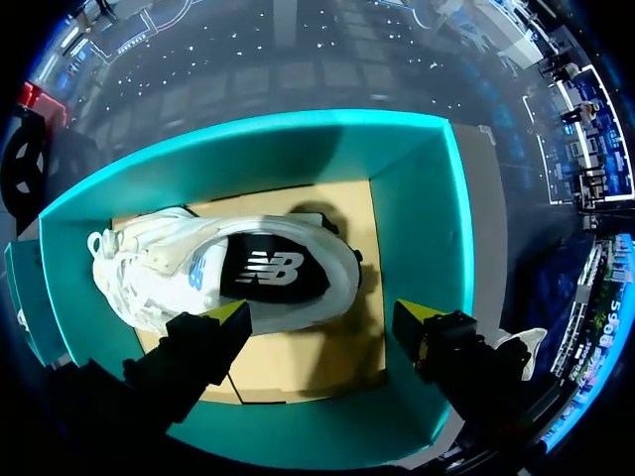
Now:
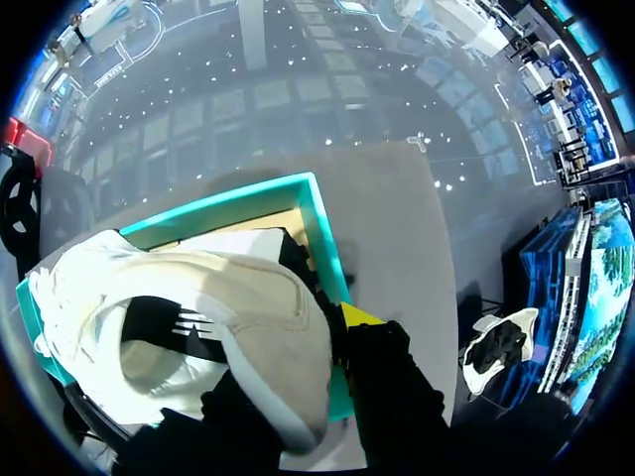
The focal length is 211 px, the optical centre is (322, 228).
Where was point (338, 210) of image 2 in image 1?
hidden
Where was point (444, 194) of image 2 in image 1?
hidden
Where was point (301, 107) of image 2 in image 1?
[328, 92]
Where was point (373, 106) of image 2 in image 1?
[402, 100]
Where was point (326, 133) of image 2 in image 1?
hidden
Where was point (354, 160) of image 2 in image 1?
hidden
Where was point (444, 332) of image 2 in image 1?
hidden
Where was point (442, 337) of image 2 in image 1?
hidden
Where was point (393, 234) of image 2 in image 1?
hidden
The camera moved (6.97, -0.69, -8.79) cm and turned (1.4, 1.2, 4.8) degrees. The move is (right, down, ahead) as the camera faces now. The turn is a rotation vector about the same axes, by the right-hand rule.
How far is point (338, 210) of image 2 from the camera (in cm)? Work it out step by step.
Same point in image 1: hidden, so can't triangulate
Depth ≈ 35.1 cm
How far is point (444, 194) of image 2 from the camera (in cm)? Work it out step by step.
Same point in image 1: hidden, so can't triangulate
Depth ≈ 122.0 cm
